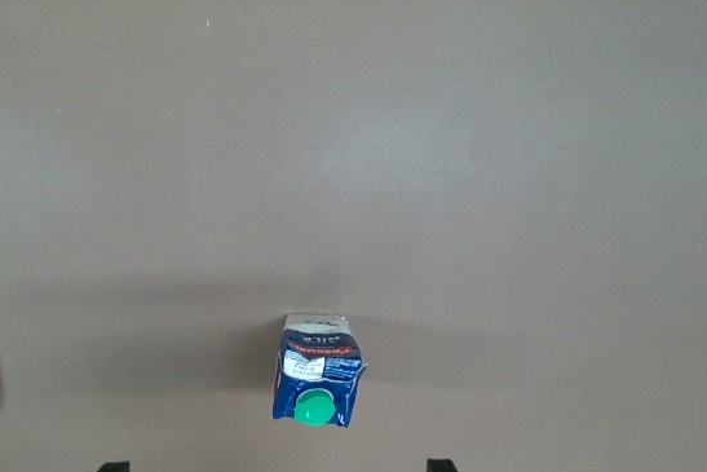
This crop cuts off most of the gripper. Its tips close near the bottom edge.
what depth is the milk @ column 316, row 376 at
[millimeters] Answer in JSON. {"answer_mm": 422}
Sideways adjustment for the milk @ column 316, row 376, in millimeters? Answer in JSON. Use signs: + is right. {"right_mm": 17}
